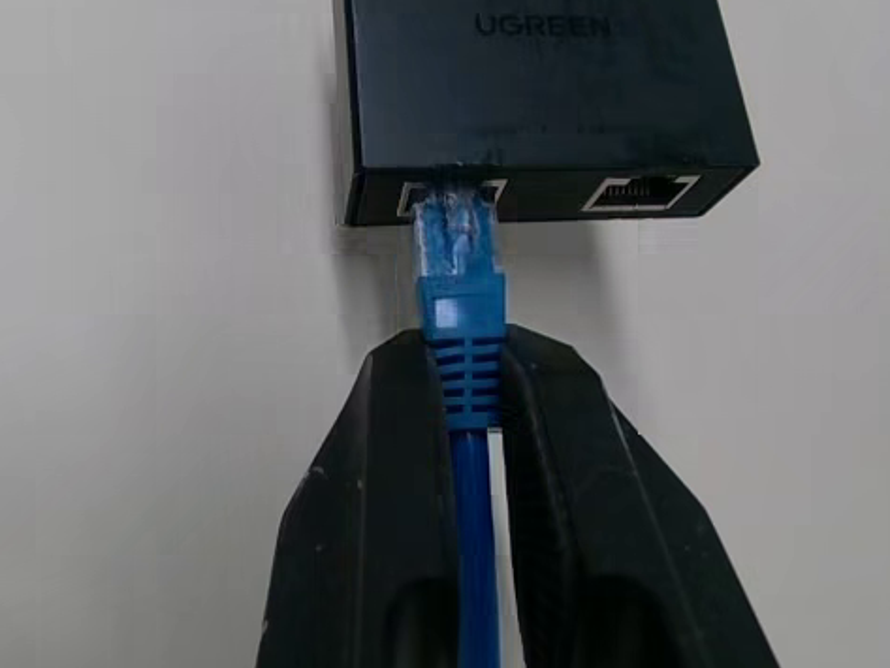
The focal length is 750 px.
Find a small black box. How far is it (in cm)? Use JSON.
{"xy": [537, 53], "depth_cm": 10.4}
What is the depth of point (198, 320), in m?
0.12
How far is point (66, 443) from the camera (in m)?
0.11
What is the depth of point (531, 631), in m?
0.07
